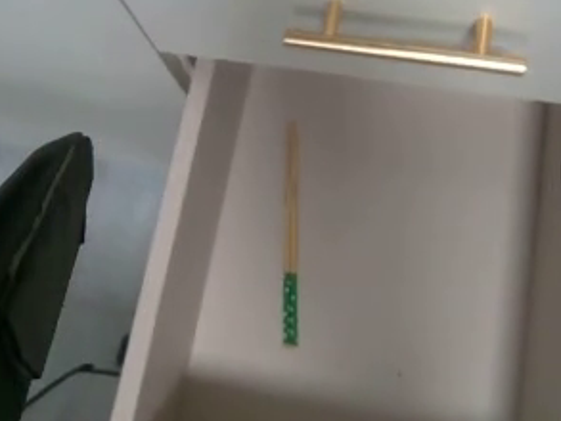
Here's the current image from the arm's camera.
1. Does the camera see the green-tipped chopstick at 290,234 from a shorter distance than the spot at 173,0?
No.
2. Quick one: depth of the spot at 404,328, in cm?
Looks like 62.9 cm.
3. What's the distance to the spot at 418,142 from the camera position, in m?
The depth is 0.644 m.
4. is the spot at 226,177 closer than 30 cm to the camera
No.
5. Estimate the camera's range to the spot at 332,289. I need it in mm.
646 mm from the camera.
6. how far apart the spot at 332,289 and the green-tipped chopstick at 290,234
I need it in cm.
Just about 7.2 cm.
